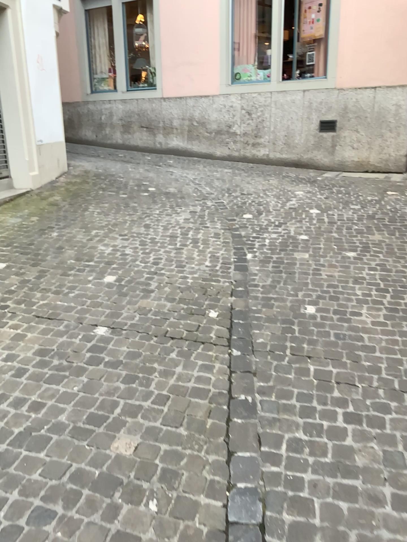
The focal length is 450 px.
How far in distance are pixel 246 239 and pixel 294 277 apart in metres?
0.92

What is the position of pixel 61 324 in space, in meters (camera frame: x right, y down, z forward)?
(-0.90, 0.37, 2.88)

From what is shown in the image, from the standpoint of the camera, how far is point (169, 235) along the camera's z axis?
448cm

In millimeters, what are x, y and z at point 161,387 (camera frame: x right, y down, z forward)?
(-210, 621, 2301)

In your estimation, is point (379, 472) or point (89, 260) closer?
point (379, 472)

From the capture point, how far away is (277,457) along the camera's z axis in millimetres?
1871

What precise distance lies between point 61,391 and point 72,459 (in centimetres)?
47

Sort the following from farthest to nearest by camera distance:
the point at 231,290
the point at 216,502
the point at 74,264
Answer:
the point at 74,264 → the point at 231,290 → the point at 216,502

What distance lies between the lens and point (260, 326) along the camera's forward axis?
2.87 meters

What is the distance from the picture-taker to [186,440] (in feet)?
6.46

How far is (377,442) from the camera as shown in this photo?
75.5 inches

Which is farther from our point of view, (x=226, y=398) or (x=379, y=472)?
(x=226, y=398)

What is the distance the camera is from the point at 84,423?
2.05m

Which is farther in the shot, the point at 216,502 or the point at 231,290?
the point at 231,290

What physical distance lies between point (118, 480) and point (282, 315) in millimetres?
1582

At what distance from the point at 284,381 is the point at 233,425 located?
1.38 ft

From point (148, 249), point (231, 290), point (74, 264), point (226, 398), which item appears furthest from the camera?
point (148, 249)

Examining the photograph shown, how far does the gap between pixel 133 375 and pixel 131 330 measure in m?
0.47

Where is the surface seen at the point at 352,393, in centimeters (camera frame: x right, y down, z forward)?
(73, 63, 222)

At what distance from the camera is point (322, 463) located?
1829 mm

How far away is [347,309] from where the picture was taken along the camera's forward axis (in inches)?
120

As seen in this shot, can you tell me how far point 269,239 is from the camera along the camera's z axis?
435 centimetres

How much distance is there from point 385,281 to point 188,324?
5.20 ft
